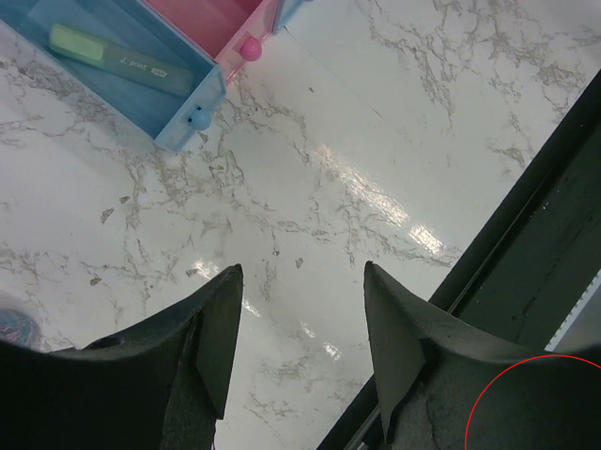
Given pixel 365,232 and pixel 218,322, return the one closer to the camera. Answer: Comparing pixel 365,232 with pixel 218,322, the nearer to the camera is pixel 218,322.
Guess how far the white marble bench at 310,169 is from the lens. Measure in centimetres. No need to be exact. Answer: The picture puts the white marble bench at 310,169 at a depth of 36 centimetres.
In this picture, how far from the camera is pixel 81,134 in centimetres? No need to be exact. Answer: In this image, the depth of pixel 81,134 is roughly 32 centimetres.
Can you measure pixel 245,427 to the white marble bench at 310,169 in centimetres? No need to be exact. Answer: The direct distance between pixel 245,427 and the white marble bench at 310,169 works out to 27 centimetres.
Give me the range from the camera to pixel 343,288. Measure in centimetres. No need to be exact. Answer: Pixel 343,288 is at a depth of 38 centimetres.
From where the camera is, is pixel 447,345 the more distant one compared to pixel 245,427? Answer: no
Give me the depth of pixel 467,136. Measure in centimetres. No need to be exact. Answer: Seen from the camera, pixel 467,136 lies at a depth of 39 centimetres.
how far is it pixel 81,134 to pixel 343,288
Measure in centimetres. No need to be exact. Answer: Between pixel 81,134 and pixel 343,288, the distance is 28 centimetres.
